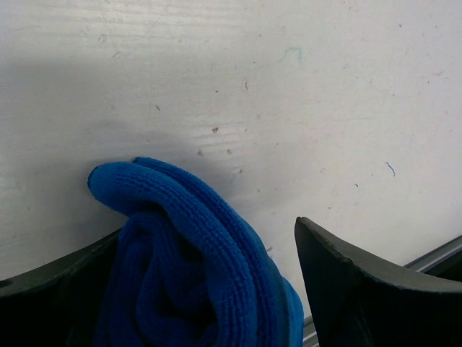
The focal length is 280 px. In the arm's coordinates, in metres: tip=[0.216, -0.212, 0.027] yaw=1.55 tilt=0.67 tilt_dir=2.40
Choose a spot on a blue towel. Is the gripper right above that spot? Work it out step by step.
Blue towel: pixel (195, 281)
Spot straight below the gripper: (204, 206)
Offset right in the image ≈ -0.027 m
Offset up in the image ≈ -0.001 m
Image right, in the arm's axes = (cos(yaw), sin(yaw)) = (cos(1.55), sin(1.55)) = (0.021, 1.000)
Image up, in the arm's axes = (-sin(yaw), cos(yaw)) = (-1.000, 0.021)
Move = offset right × image right + offset up × image up = -0.027 × (0.021, 1.000) + (-0.001) × (-1.000, 0.021) = (0.000, -0.027) m
Target = tip + move = (0.216, -0.212) + (0.000, -0.027) = (0.216, -0.239) m
Length of the move = √(0.000² + (-0.027)²) = 0.027 m
Lined up (within 0.02 m)? 0.027 ≥ 0.02, so no
